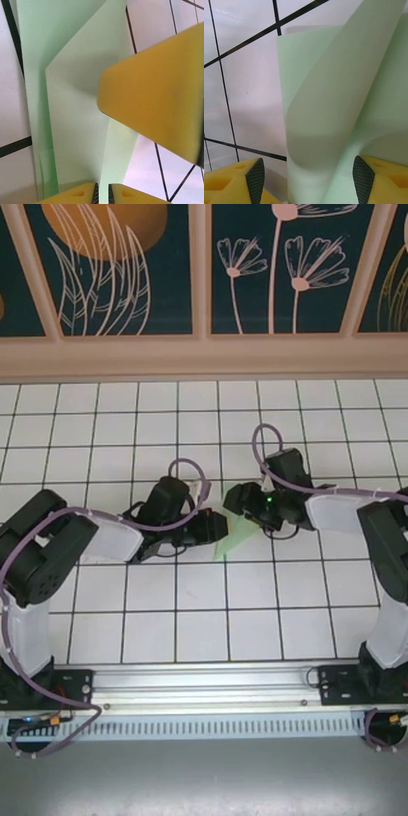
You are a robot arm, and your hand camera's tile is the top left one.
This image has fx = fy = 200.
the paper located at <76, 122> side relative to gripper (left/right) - left
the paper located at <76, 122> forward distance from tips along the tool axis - 0.028 metres
